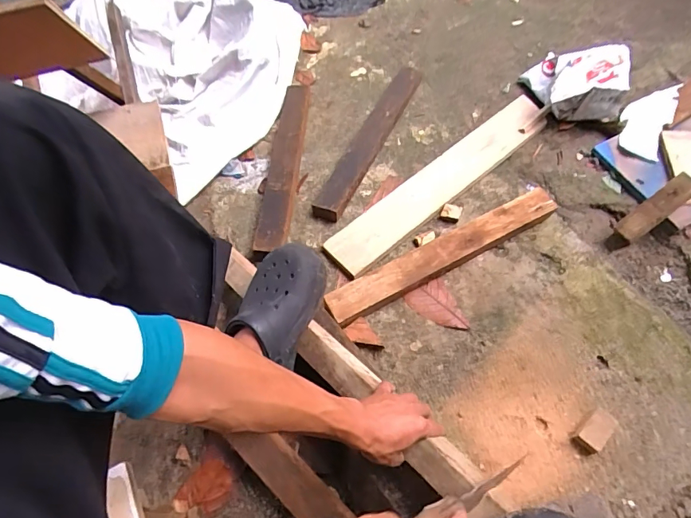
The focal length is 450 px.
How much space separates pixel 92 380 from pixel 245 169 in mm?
814

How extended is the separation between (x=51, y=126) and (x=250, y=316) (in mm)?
377

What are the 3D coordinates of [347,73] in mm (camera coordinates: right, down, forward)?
(6, -526, 1278)

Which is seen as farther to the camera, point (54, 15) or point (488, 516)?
point (54, 15)

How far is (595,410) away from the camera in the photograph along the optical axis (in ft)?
2.357

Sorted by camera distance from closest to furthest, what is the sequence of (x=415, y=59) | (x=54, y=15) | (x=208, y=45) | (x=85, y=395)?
(x=85, y=395) < (x=54, y=15) < (x=208, y=45) < (x=415, y=59)

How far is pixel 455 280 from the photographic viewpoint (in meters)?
0.872

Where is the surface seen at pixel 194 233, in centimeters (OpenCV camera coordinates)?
(-17.1, -2.8, 50.9)

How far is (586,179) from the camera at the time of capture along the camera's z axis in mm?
995

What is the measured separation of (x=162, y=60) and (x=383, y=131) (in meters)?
0.581

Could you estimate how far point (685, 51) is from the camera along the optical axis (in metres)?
1.177

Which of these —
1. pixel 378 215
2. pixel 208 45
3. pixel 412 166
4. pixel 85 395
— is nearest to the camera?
pixel 85 395

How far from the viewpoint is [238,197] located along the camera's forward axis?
1.010m

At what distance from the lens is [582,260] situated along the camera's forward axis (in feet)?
2.893

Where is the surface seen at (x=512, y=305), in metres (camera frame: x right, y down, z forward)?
(0.314, 0.088, 0.851)

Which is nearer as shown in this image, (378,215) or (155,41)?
(378,215)

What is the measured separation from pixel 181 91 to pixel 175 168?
215 millimetres

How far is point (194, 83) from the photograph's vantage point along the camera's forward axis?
112.5 centimetres

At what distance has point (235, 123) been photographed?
3.788 feet

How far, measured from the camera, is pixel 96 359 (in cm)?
29.5

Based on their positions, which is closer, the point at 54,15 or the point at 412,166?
the point at 54,15

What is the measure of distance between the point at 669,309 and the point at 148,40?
126.5 cm

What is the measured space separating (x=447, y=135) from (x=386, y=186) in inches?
8.94
